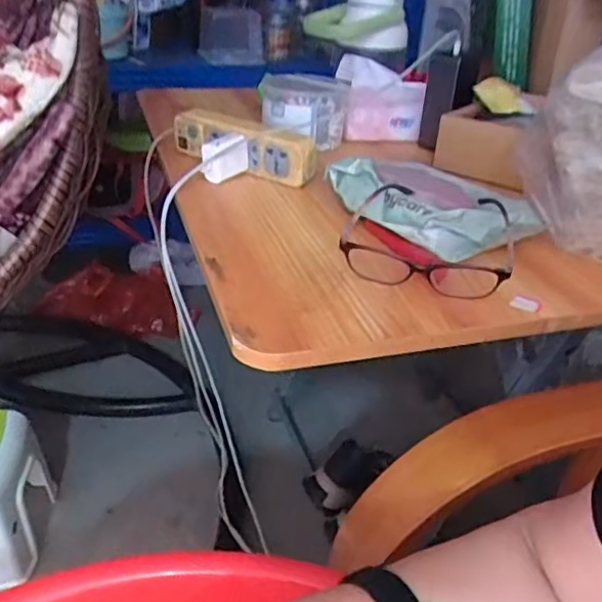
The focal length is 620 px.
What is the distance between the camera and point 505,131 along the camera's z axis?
747mm

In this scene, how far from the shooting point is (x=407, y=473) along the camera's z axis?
0.55 meters

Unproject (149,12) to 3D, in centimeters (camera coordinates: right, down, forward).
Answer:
(-45.7, -87.3, 186.7)

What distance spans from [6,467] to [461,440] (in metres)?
0.75

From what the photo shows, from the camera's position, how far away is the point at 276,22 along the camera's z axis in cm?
175.8

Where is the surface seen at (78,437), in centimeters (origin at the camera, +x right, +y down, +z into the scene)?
(-46.6, 28.6, 129.1)

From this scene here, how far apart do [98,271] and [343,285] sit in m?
1.28

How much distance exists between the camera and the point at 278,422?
1.33 meters

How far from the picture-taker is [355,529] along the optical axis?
560 mm

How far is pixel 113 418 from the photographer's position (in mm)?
1327

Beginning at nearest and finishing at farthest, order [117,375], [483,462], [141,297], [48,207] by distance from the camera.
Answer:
[483,462], [48,207], [117,375], [141,297]

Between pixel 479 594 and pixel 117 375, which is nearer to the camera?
pixel 479 594

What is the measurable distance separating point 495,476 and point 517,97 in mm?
521

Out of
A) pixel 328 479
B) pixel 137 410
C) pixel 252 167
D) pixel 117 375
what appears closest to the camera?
pixel 252 167

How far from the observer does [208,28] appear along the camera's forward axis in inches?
72.79

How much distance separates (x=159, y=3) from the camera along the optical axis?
73.84 inches

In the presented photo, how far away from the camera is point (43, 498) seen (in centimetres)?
110.4

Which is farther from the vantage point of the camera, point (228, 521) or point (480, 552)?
point (228, 521)

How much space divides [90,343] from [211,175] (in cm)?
93.8

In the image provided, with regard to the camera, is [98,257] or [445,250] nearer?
[445,250]

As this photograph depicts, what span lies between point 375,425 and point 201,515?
1.602 ft

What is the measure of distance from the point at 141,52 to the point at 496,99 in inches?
57.15

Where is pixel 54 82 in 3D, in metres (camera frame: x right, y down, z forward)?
(-0.242, -0.215, 0.607)
